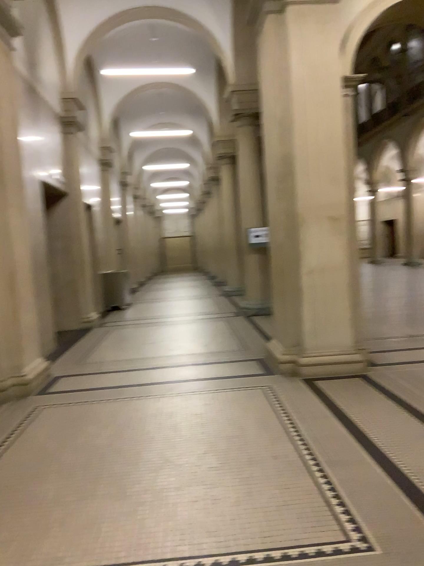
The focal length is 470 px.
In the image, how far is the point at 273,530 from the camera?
2.39 m

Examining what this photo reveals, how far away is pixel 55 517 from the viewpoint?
2627 mm

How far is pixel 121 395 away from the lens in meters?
4.74

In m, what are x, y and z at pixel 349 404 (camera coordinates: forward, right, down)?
(4.12, 1.21, 1.12)

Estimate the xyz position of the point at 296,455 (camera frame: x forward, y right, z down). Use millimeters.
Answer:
(3211, 579, 1217)

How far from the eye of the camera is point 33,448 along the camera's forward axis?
364cm

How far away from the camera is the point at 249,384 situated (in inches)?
191

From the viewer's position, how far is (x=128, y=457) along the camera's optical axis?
334 centimetres

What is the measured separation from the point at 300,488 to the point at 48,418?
2530 millimetres

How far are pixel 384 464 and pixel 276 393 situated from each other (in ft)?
5.21

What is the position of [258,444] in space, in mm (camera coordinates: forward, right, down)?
(3430, 345, 1220)

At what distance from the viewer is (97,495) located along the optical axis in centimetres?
284

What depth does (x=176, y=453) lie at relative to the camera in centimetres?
336

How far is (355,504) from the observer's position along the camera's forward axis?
8.42 ft
